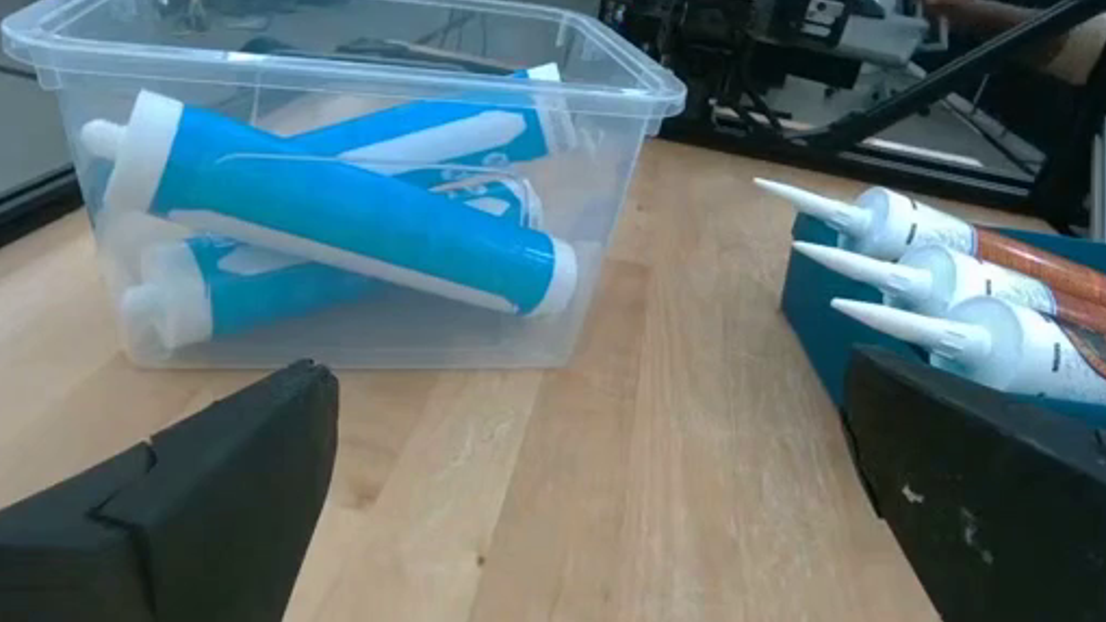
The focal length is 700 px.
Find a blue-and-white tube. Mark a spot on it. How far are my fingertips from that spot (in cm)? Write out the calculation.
Where the fingertips would meet: pixel (584, 367), depth ≈ 11.0 cm
Blue-and-white tube: pixel (213, 174), depth ≈ 26.0 cm
Ahead = object depth - fingertip depth = 26.0 - 11.0 = 15.0 cm
Right of the fingertips ≈ -12.4 cm
Down from the fingertips ≈ -4.5 cm
Straight-line distance = sqrt(ahead^2 + right^2 + down^2) = sqrt(15.0^2 + (-12.4)^2 + (-4.5)^2) = 20.0 cm
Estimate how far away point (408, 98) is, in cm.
26.0
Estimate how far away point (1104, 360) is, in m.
0.290
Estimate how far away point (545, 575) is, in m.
0.252
